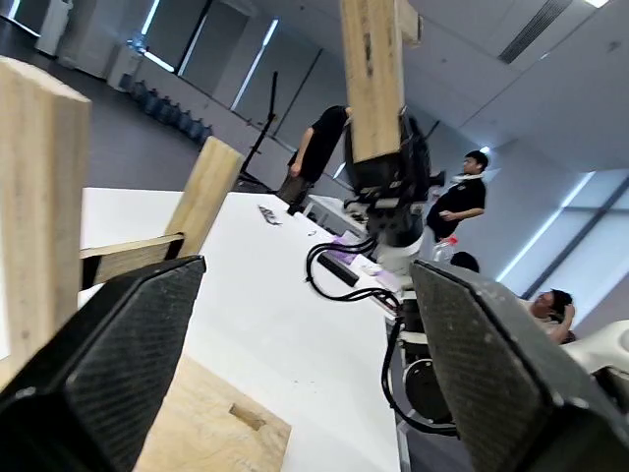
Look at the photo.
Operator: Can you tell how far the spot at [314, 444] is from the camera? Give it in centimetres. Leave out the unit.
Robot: 34.7
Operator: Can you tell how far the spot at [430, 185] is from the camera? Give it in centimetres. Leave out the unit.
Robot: 34.4
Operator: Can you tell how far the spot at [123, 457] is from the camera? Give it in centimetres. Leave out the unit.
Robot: 6.1
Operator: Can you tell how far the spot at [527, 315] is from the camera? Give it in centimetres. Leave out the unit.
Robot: 5.9
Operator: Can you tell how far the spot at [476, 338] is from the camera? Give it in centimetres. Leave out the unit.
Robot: 6.1
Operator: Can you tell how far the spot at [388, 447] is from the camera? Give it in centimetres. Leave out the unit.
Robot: 41.7
